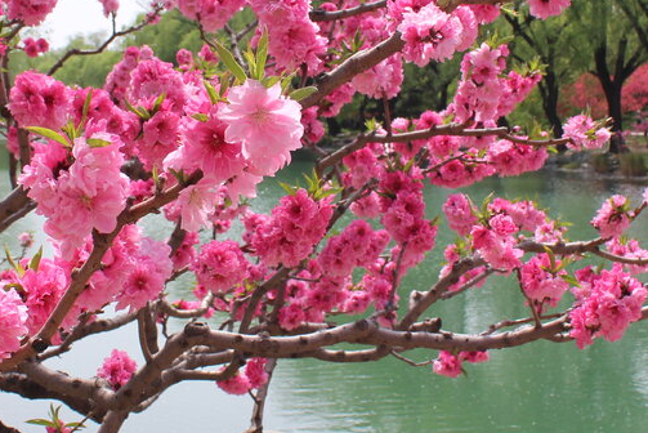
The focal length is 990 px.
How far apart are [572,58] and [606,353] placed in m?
18.4

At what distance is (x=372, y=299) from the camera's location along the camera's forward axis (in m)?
4.83

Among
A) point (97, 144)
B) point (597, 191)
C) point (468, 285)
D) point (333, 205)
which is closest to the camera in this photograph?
point (97, 144)

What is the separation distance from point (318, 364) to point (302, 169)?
18.8 m

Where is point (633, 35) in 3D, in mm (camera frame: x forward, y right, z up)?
(28444, 8746, 5168)

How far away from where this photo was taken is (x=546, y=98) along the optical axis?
27.0 meters

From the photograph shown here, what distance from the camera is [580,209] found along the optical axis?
17.1 m

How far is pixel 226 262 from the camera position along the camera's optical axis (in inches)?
143

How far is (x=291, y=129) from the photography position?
1.23m

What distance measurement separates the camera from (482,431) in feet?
22.9

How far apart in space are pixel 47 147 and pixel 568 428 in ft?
20.4

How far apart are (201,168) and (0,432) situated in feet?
8.08

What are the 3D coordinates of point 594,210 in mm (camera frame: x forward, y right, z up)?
(16827, 4458, 126)

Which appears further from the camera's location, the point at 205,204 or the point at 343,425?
the point at 343,425

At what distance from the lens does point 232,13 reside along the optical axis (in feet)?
12.7

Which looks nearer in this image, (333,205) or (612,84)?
(333,205)

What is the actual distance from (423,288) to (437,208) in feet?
16.3

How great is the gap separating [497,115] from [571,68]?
960 inches

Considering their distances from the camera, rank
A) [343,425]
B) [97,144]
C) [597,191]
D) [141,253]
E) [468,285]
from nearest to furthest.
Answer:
1. [97,144]
2. [141,253]
3. [468,285]
4. [343,425]
5. [597,191]

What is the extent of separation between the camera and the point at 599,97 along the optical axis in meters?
31.1

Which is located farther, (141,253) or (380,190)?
(380,190)

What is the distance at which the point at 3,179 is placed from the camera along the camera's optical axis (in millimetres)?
28195

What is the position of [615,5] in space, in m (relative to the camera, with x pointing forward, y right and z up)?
(24.75, 7.20, 5.24)
